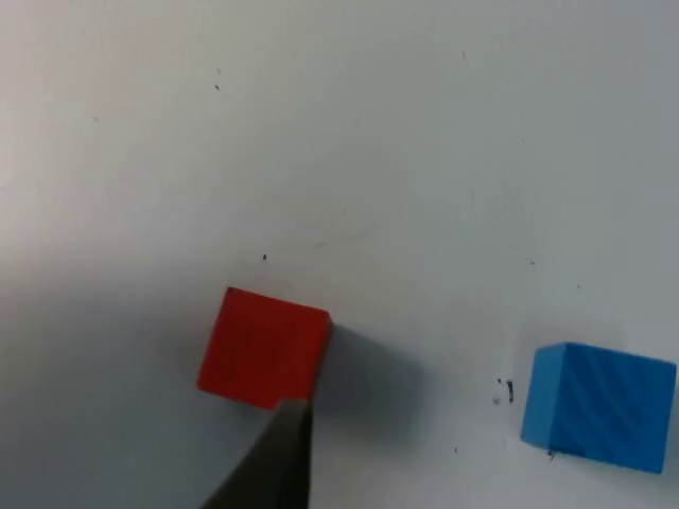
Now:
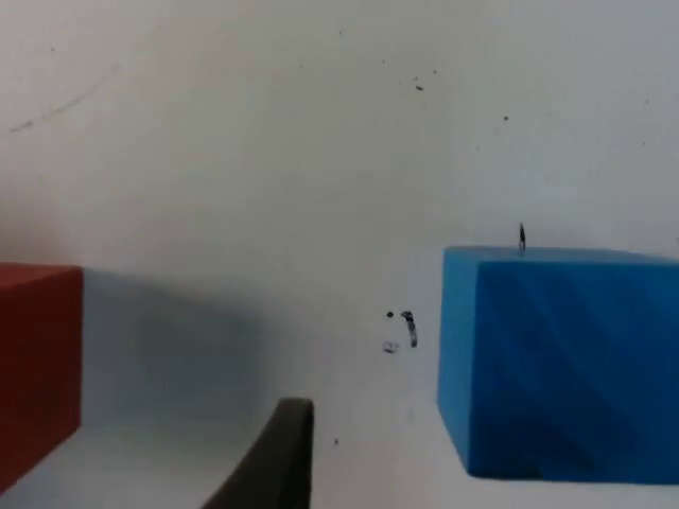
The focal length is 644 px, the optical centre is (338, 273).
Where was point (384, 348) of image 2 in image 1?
[493, 399]
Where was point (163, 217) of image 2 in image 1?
[380, 301]
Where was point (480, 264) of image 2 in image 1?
[566, 343]
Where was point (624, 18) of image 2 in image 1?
[647, 246]
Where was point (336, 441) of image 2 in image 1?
[455, 449]
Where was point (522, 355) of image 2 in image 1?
[583, 392]
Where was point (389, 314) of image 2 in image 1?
[499, 380]
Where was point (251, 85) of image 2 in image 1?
[442, 242]
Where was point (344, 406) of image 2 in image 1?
[464, 430]
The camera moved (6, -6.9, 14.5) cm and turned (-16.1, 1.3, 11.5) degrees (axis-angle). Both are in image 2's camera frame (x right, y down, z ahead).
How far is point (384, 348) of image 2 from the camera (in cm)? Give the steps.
In image 1: (493, 399)
Lens distortion: small
With the camera's turn undone = (493, 399) rotated by (16.1, -1.3, -11.5) degrees = (480, 186)
Parallax in y = 186 − 348 = -162 px
Pixels from centre = 186 − 273 = -87 px
Depth = (focal length × move down − pixels from centre × move ahead) / parallax = (644 × (-6.9) − (-87) × 14.5) / (-162) = (-4443.6 − (-1261.5)) / (-162) = -3182.1 / (-162) = 19.6 cm
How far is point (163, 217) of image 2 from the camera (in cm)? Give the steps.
In image 1: (380, 301)
Lens distortion: small
With the camera's turn undone = (380, 301) rotated by (16.1, -1.3, -11.5) degrees = (353, 111)
Parallax in x = 353 − 163 = 190 px
Pixels from centre = 353 − 338 = 15 px
Depth = (focal length × move right − pixels from centre × move ahead) / parallax = (644 × 6 − 15 × 14.5) / 190 = (3864 − 217.5) / 190 = 3646.5 / 190 = 19.2 cm
